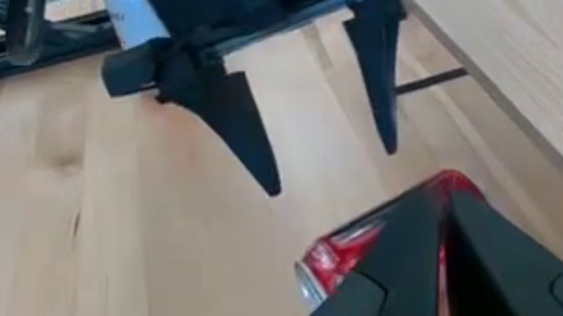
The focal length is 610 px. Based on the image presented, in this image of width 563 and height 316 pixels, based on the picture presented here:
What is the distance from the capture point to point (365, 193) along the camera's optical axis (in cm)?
47.4

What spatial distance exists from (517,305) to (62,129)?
0.61 m

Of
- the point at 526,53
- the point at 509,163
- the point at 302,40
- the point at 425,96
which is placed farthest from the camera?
the point at 302,40

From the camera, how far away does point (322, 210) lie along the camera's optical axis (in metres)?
0.47

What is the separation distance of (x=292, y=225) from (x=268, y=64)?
0.24 m

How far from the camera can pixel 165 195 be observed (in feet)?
1.72

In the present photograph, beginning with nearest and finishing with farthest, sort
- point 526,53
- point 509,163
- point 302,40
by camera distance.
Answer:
1. point 526,53
2. point 509,163
3. point 302,40

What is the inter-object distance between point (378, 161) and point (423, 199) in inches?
15.72

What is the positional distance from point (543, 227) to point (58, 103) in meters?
0.50

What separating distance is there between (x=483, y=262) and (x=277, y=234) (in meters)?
0.39

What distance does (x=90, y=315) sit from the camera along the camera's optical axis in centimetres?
44.3

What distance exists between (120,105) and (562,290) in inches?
24.05

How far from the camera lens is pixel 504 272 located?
0.240ft

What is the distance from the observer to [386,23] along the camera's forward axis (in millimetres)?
278

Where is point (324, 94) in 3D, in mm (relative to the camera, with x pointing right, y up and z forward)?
(43, 61, 586)

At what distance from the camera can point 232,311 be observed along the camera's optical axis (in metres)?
0.42

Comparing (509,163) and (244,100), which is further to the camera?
(509,163)

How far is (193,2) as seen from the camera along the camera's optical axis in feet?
0.83

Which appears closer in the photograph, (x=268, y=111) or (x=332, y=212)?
(x=332, y=212)

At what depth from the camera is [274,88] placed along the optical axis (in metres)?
0.61

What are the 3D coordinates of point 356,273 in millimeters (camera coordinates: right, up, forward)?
(9, -14, 75)

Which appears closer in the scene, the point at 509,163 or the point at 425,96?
the point at 509,163

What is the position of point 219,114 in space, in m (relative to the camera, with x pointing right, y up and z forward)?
(-0.030, 0.022, 0.321)
